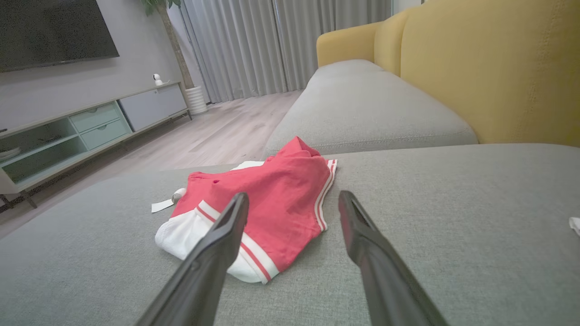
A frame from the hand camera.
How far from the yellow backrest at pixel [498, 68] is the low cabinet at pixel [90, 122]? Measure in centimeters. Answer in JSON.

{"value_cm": 247.8}

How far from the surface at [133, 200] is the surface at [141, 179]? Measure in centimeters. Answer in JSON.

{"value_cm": 11.7}

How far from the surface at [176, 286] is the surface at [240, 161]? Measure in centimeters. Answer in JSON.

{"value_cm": 142.8}

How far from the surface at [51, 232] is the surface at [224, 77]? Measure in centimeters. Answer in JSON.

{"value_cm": 386.1}

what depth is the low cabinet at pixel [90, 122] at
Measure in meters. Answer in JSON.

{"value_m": 1.777}

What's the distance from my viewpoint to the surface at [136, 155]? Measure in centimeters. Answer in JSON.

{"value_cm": 198.9}

